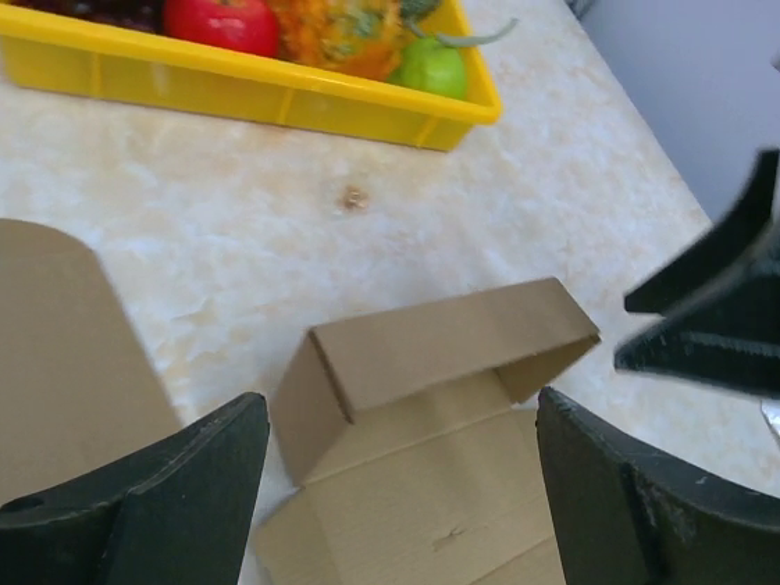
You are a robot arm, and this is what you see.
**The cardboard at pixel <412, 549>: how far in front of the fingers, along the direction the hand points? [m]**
roughly 0.030 m

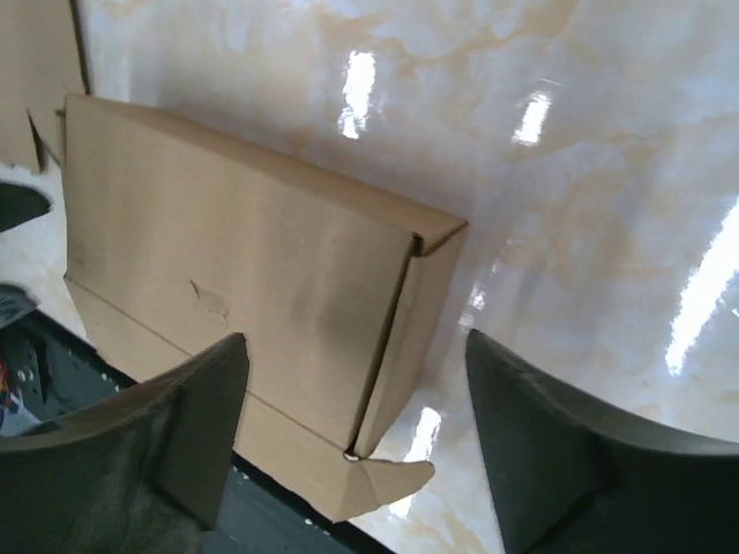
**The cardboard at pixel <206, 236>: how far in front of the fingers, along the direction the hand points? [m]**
roughly 0.048 m

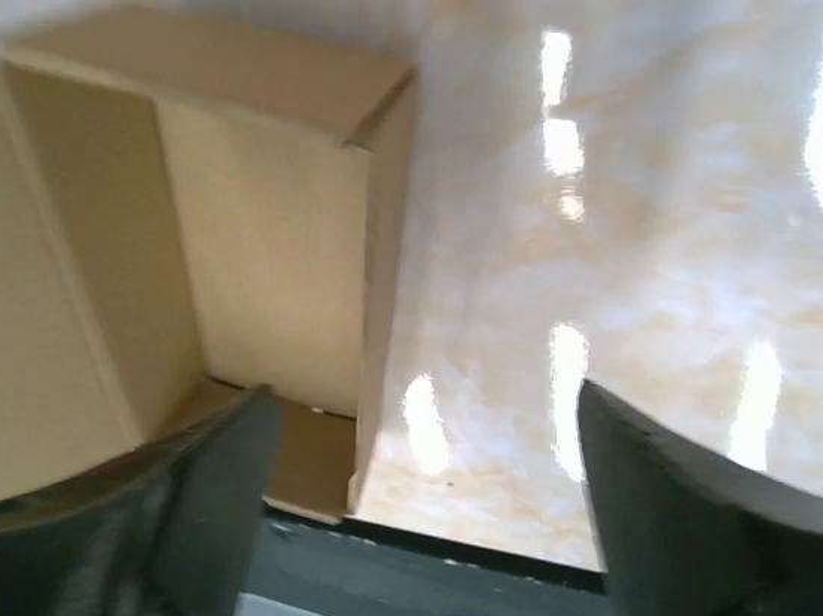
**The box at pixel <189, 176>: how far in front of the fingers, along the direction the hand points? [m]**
roughly 0.094 m

